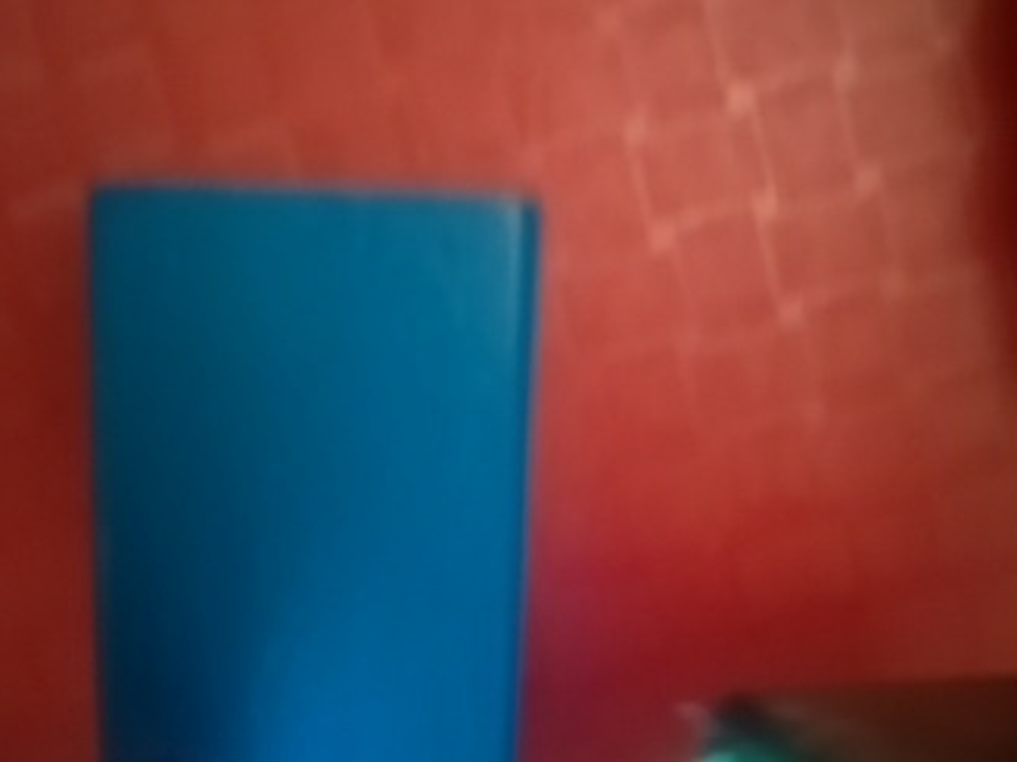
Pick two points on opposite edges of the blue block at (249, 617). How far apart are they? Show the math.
Actual span ~ 3.0 cm
Edges: (102, 612), (522, 627)
Span in pixels = sqrt((522 - 102)**2 + (627 - 612)**2) = 420 px
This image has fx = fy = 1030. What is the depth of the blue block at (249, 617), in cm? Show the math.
Depth = focal length * actual span / span in pixels = 1030 * 3.0 / 420 = 7.4 cm
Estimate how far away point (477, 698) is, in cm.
7.3
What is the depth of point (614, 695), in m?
0.09
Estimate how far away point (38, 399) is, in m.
0.08
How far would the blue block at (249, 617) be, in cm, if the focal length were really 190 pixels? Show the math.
Depth = focal length * actual span / span in pixels = 190 * 3.0 / 420 = 1.4 cm
